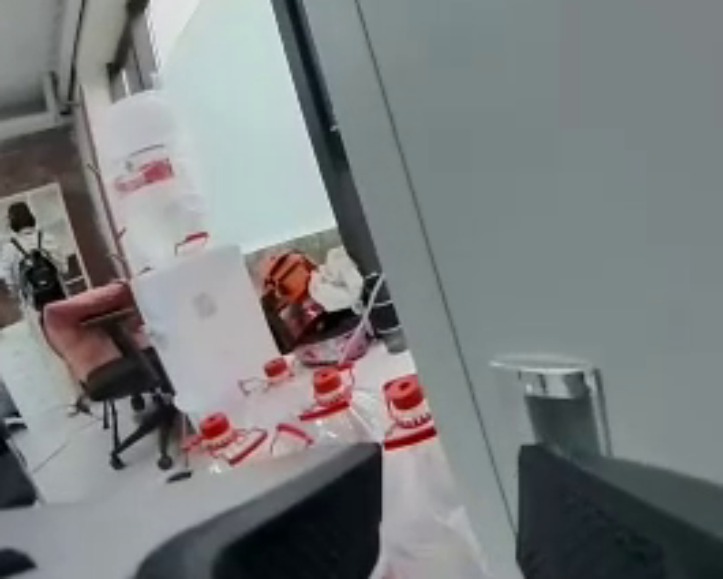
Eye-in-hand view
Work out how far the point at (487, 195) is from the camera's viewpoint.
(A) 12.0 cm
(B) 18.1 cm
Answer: (A)
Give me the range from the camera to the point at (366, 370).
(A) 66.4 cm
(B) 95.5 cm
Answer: (B)
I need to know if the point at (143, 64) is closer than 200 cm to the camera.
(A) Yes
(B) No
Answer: (B)
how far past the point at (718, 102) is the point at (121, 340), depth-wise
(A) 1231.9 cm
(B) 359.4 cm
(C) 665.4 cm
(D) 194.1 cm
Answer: (D)
